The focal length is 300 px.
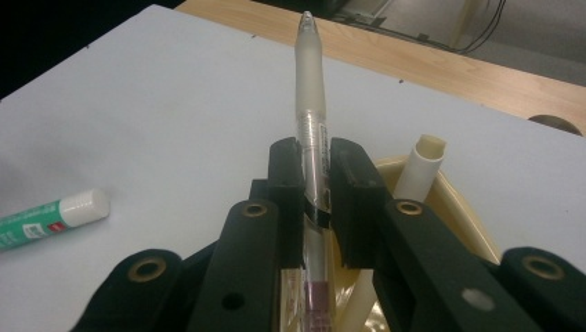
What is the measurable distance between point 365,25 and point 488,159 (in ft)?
5.24

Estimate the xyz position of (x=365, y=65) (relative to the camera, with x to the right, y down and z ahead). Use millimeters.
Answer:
(92, -126, 372)

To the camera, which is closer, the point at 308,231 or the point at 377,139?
the point at 308,231

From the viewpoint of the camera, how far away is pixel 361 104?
12.01 inches

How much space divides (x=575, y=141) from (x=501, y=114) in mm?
60

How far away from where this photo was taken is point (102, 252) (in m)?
0.24

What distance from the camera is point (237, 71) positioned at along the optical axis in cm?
35.2

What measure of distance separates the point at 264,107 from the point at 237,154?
0.06m

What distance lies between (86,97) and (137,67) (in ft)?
0.23

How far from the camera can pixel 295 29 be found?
1.412 ft

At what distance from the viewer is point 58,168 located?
29.0cm

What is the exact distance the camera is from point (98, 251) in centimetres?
23.7

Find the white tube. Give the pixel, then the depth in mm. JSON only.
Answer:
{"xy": [423, 166], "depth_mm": 119}

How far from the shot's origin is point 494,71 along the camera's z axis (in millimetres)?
347

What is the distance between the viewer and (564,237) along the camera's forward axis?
0.700ft

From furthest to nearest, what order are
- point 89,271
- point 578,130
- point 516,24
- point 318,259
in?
point 516,24, point 578,130, point 89,271, point 318,259

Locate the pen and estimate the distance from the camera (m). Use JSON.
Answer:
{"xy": [310, 104], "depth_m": 0.100}

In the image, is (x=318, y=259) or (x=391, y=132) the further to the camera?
(x=391, y=132)

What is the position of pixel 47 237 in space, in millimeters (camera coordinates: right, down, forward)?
(-203, 59, 248)
